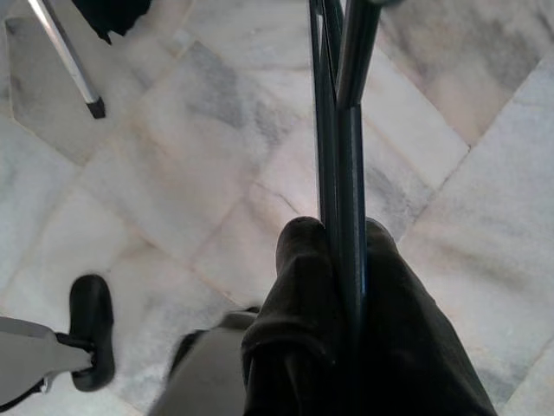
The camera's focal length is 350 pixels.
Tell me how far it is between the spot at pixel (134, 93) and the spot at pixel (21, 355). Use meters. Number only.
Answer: 0.473
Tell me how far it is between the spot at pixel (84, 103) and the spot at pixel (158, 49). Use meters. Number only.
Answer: 0.176
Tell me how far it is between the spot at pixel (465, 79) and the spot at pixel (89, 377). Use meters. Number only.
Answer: 0.882
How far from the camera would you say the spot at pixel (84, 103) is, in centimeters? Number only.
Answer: 66.5
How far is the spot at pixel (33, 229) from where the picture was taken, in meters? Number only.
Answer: 0.636
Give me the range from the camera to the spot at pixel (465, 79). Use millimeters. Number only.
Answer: 700
